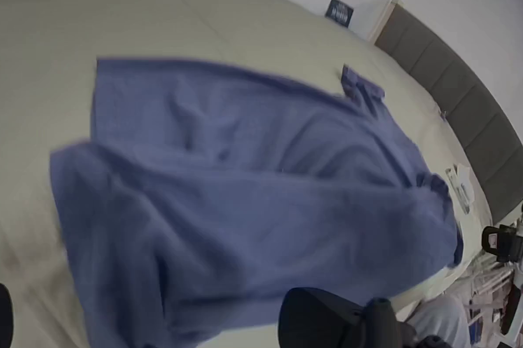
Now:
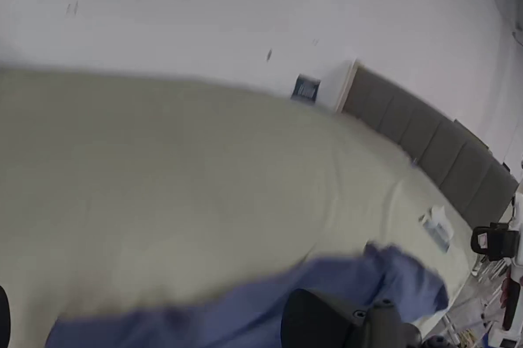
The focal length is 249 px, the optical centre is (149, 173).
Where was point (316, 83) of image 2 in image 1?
[350, 10]
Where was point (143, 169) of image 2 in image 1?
[169, 45]
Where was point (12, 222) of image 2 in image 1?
[6, 98]
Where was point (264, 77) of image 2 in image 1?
out of view
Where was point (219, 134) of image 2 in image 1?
[253, 28]
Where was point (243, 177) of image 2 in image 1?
[283, 71]
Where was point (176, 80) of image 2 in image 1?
out of view
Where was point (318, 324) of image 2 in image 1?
on the gripper
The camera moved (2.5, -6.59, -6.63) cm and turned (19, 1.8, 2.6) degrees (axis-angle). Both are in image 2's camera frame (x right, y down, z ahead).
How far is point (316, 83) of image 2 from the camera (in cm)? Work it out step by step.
In image 1: (350, 10)
Lens distortion: too large to triangulate
Depth by eye: about 116.4 cm
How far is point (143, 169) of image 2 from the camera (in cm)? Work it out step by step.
In image 1: (169, 45)
Lens distortion: too large to triangulate
Depth by eye: about 46.2 cm
